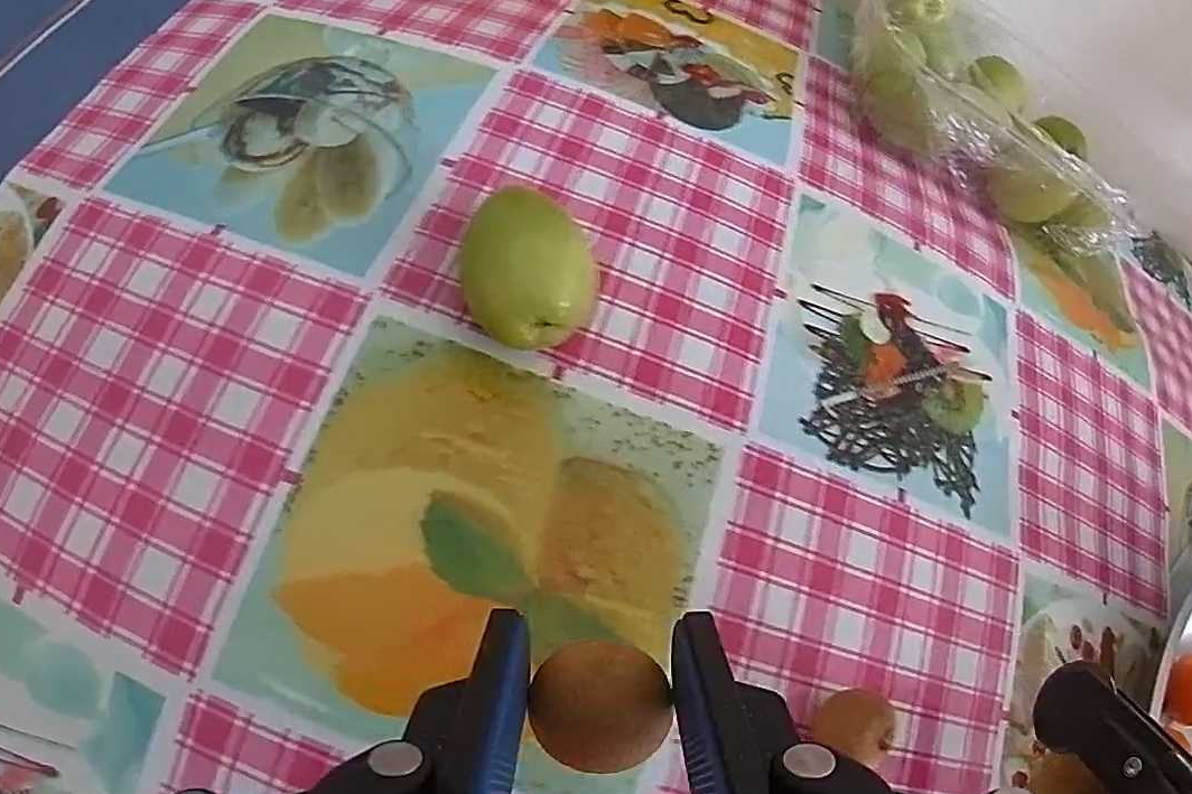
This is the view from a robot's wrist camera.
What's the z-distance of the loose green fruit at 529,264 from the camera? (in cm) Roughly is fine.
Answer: around 18 cm
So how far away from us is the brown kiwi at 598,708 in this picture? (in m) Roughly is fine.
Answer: around 0.11 m
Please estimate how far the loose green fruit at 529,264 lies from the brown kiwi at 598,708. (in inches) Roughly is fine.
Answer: around 5 in
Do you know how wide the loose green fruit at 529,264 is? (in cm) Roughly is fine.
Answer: around 4 cm
